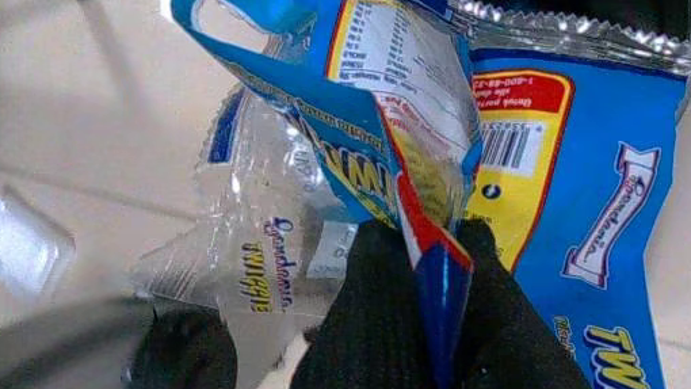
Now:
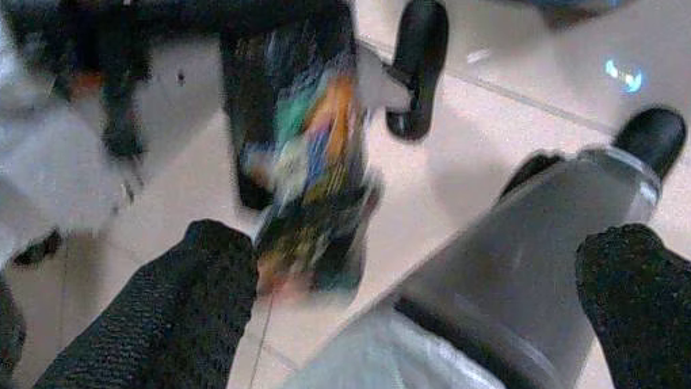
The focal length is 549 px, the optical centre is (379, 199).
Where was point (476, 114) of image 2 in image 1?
hidden
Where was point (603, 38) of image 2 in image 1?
hidden
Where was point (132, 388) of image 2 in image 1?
on the gripper
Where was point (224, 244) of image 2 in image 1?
on the gripper
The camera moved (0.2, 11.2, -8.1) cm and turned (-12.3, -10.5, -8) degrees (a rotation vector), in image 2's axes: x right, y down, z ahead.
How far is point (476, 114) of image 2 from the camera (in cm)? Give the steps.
In image 1: hidden, so can't triangulate
Depth ≈ 67.7 cm
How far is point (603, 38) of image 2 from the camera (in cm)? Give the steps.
In image 1: hidden, so can't triangulate
Depth ≈ 59.7 cm
